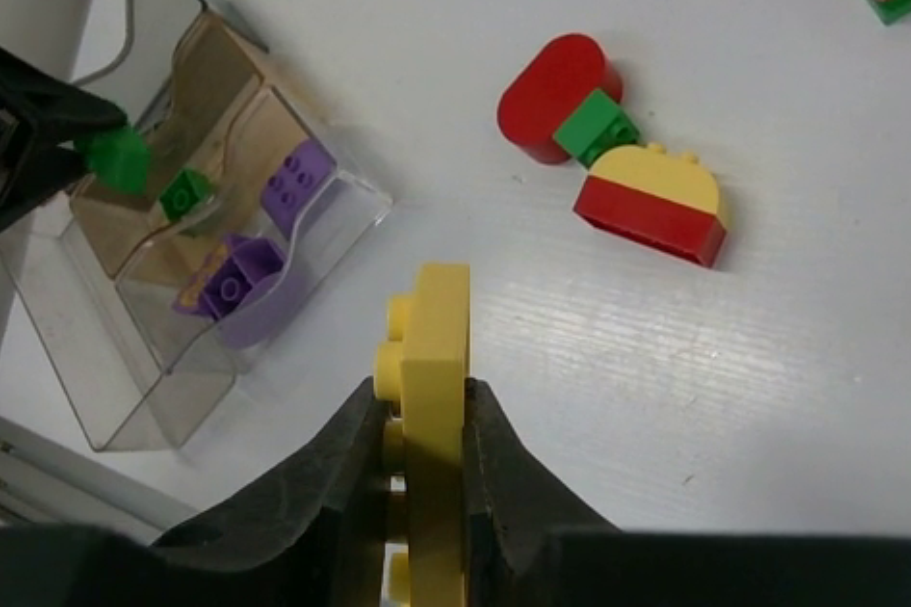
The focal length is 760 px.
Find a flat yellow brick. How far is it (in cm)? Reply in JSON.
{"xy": [436, 345], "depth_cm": 11.6}
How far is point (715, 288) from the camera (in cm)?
35.2
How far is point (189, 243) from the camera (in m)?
0.479
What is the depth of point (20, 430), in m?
0.604
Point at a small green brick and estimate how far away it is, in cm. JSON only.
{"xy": [599, 128], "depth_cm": 35.8}
